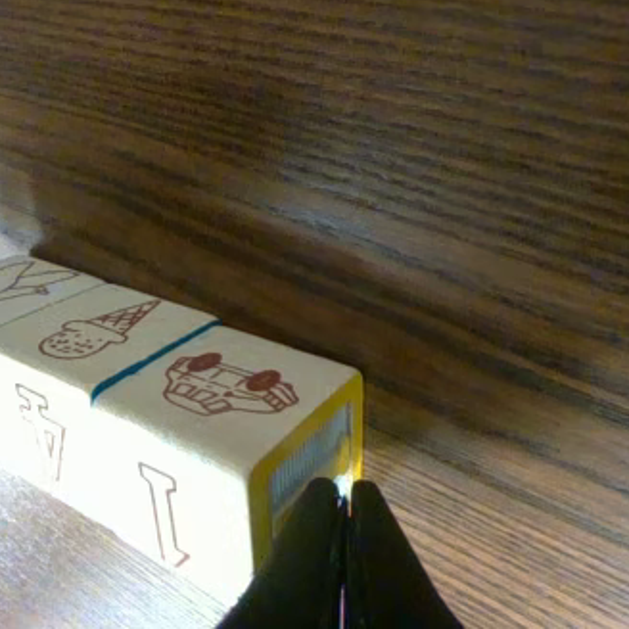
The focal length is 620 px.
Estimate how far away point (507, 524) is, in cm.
9.7
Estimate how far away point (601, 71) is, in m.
0.070
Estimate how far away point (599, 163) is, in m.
0.073
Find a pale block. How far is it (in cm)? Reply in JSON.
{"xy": [227, 424], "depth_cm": 8.7}
